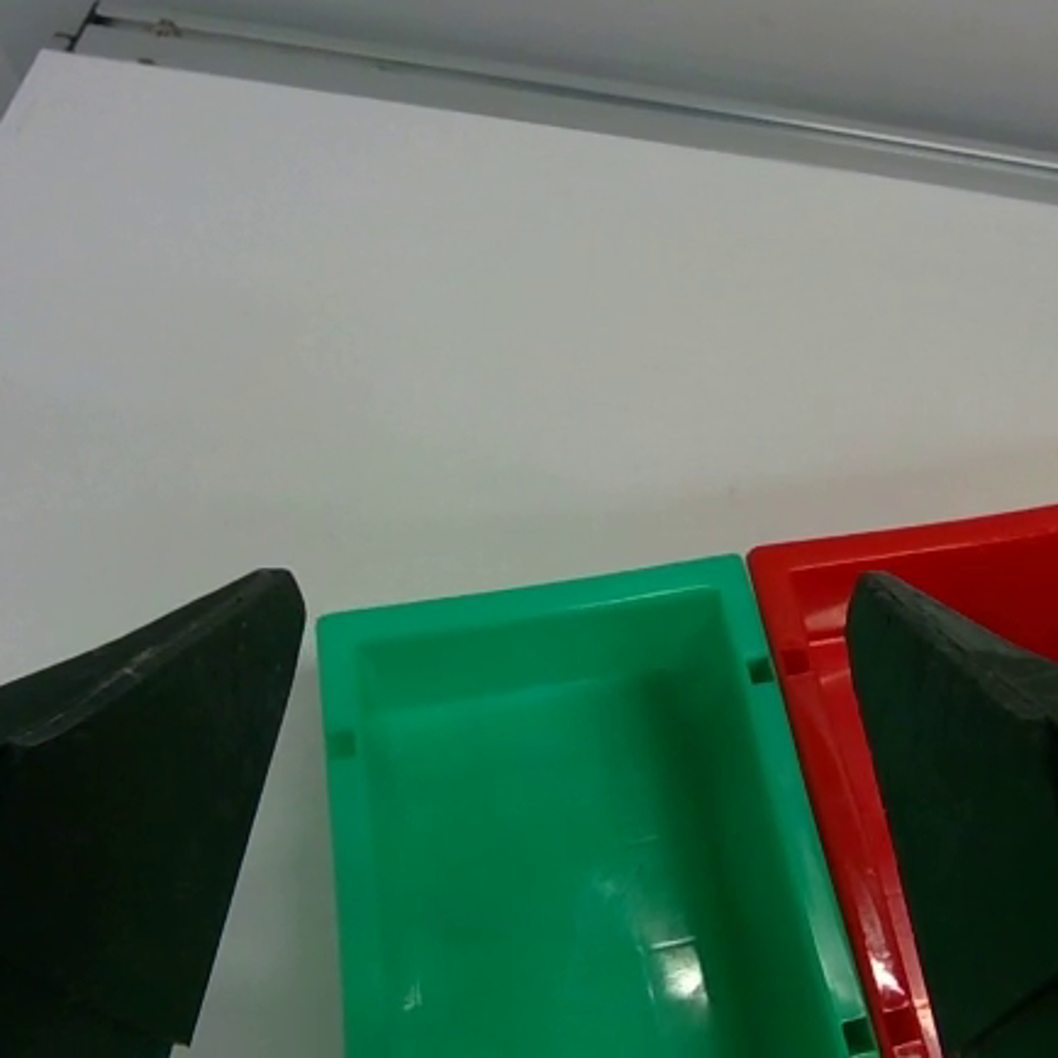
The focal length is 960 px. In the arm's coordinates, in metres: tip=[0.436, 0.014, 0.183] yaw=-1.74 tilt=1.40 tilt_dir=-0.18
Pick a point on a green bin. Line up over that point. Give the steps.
Green bin: at (527, 864)
Where the gripper would land: (536, 811)
Error right in the picture ≈ -0.002 m
Error up in the picture ≈ -0.016 m
Picture right, in the arm's axes = (cos(yaw), sin(yaw)) = (cos(-1.74), sin(-1.74)) = (-0.168, -0.986)
Picture up, in the arm's axes = (-sin(yaw), cos(yaw)) = (0.986, -0.168)
Move = error right × picture right + error up × picture up = -0.002 × (-0.168, -0.986) + (-0.016) × (0.986, -0.168) = (-0.015, 0.005) m
Target = tip + move = (0.436, 0.014) + (-0.015, 0.005) = (0.421, 0.019) m
Length of the move = √((-0.015)² + 0.005²) = 0.016 m
Already lined up (within 0.02 m)? 0.016 < 0.02, so yes
